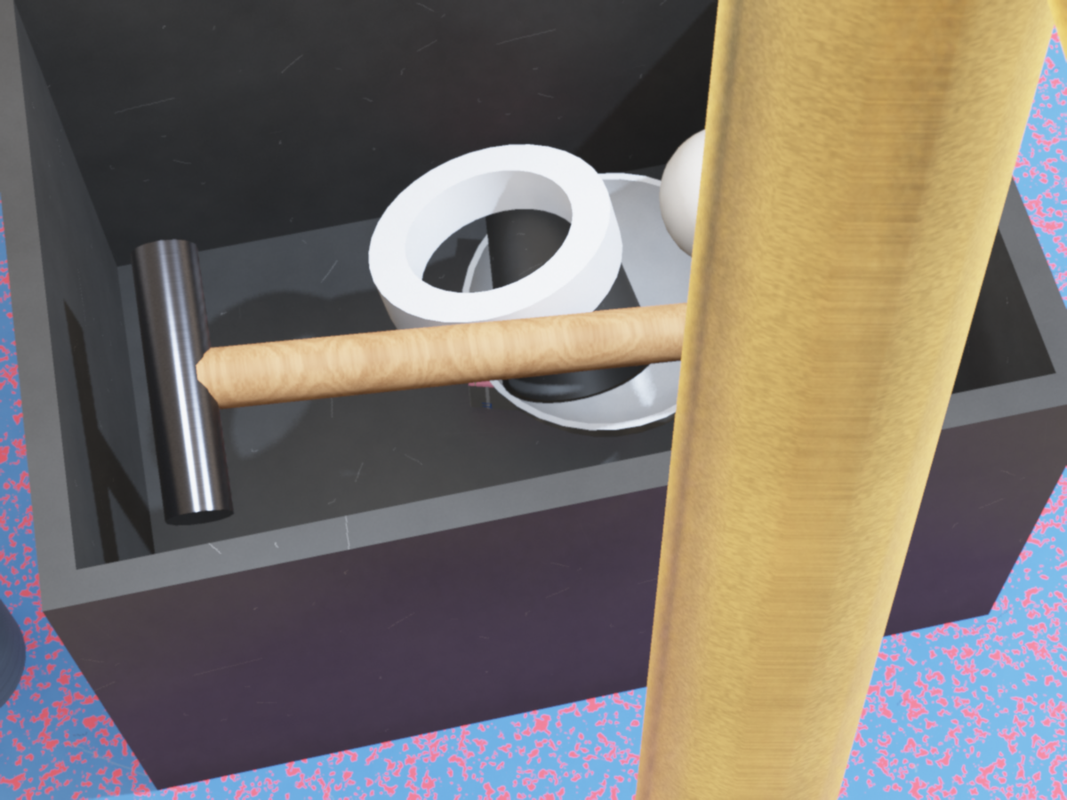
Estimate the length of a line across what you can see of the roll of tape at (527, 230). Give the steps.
Actual span ~ 11.1 cm
Edge pixels: (370, 245), (616, 222)
Span in the image = sqrt((616 - 370)**2 + (245 - 222)**2) = 247 px
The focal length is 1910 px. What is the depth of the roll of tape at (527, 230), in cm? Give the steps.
Distance = focal length * actual span / span in the image = 1910 * 11.1 / 247 = 85.8 cm
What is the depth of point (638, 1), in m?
0.91
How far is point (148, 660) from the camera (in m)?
0.75
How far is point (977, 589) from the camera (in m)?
0.88
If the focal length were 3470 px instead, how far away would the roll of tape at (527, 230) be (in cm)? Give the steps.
Distance = focal length * actual span / span in the image = 3470 * 11.1 / 247 = 155.9 cm
